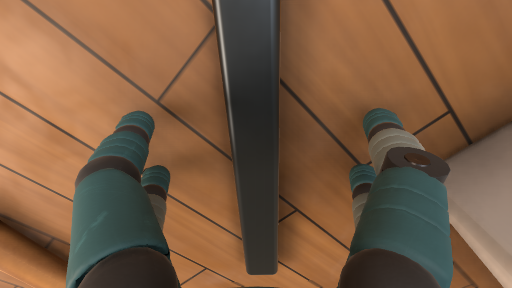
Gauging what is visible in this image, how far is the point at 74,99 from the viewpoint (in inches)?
4.94

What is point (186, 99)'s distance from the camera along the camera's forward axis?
12.5cm

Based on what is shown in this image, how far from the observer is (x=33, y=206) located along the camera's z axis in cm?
17.2

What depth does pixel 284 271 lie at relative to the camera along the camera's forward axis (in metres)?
0.217

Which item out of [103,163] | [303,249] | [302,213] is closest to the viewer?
[103,163]

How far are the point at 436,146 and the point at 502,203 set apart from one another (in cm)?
4.3

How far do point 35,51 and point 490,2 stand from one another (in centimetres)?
22.9

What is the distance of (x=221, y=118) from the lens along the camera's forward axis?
5.14 inches

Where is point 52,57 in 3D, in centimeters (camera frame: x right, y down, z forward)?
(-11.0, -4.7, 11.4)

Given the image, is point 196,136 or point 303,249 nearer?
point 196,136

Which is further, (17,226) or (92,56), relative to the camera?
(17,226)

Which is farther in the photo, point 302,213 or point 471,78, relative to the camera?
point 302,213

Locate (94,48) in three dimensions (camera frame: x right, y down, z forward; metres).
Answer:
(-0.085, -0.050, 0.111)

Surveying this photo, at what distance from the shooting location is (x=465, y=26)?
10.4 centimetres

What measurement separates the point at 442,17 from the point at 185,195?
7.40 inches

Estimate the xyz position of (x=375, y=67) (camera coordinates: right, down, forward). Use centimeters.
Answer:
(6.5, -4.2, 11.5)

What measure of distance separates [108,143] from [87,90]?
0.064m

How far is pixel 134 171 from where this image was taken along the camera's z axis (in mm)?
76

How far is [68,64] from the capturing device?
0.378ft

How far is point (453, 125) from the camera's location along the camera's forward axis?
132 millimetres

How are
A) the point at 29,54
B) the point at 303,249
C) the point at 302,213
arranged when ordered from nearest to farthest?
the point at 29,54
the point at 302,213
the point at 303,249

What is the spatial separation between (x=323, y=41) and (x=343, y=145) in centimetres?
6.6

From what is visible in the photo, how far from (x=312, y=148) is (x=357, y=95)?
42mm
